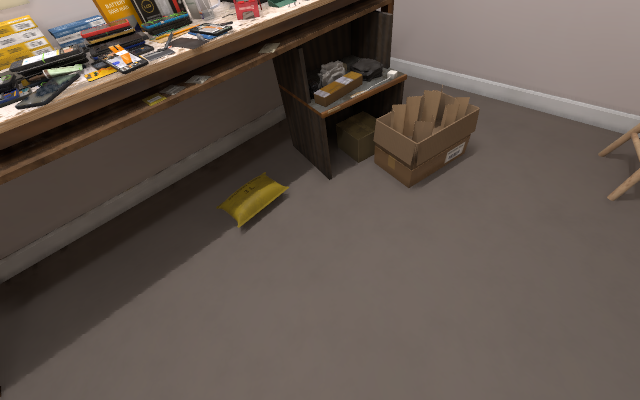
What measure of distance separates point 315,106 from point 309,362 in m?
0.996

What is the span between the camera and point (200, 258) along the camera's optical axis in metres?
1.210

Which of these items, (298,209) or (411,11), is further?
(411,11)

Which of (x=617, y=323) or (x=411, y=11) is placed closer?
(x=617, y=323)

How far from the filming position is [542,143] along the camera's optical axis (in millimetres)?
1429

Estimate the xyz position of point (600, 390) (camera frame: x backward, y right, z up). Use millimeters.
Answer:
(-750, 782, -531)

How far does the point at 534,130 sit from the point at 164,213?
2.081 m

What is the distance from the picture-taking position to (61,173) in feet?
3.998

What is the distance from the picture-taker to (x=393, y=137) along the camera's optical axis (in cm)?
123.6

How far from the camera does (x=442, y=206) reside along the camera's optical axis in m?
1.236

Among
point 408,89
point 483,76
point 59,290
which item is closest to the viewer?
point 59,290

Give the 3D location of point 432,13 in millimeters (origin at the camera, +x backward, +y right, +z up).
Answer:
(-1751, 733, 1215)

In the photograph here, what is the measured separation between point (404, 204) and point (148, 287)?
3.902ft

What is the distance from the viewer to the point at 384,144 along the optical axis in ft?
4.292

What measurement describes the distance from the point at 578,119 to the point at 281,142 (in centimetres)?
171.1

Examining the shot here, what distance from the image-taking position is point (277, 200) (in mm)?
1391

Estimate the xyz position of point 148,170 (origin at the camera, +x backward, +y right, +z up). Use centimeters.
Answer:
(-147.0, -93.8, 16.1)

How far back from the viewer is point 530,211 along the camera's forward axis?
116.0 cm

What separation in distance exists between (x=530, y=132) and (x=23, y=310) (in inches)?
102.48

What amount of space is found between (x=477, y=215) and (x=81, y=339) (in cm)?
167.8

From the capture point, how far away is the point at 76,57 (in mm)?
765

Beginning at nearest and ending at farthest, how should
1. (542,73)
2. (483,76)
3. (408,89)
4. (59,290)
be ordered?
1. (59,290)
2. (542,73)
3. (483,76)
4. (408,89)

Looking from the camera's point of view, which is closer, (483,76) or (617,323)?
(617,323)
